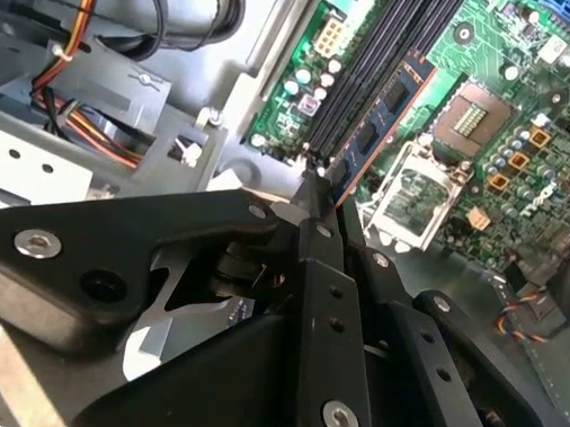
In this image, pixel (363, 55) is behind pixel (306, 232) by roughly one hundred forty-two millimetres.
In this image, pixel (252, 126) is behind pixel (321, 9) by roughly forty millimetres.
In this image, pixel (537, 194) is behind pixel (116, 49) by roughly fifty-six millimetres.
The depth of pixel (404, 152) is two hundred eighty-eight millimetres.
